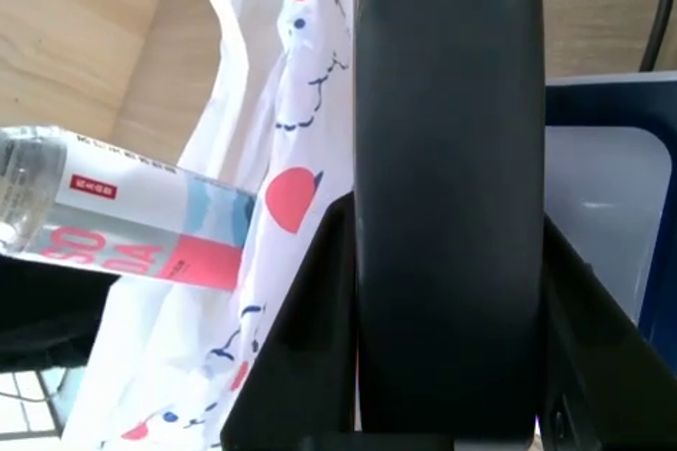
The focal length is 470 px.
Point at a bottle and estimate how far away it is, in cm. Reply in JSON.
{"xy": [66, 200], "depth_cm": 17.7}
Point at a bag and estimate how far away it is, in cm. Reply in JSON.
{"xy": [183, 333], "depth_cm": 30.8}
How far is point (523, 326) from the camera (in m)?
0.086
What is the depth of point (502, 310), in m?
0.085
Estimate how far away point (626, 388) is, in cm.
7.1
